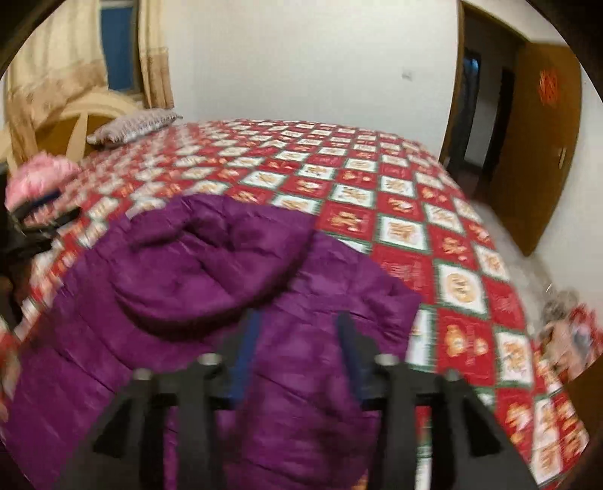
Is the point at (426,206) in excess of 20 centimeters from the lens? yes
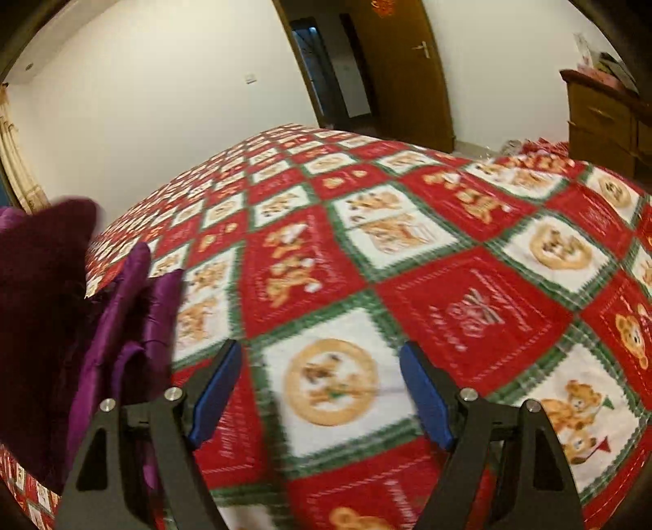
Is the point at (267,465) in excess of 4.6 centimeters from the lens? yes
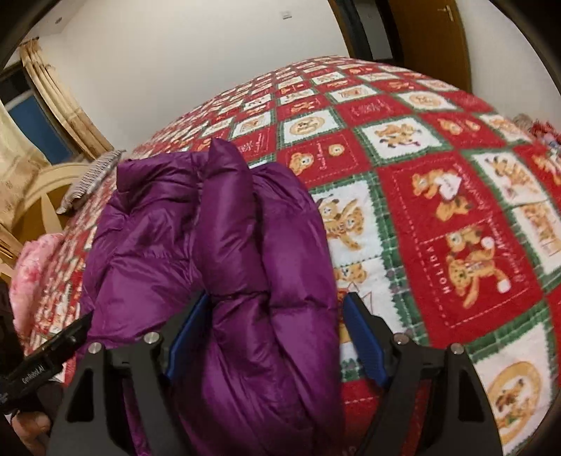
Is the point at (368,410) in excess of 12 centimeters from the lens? no
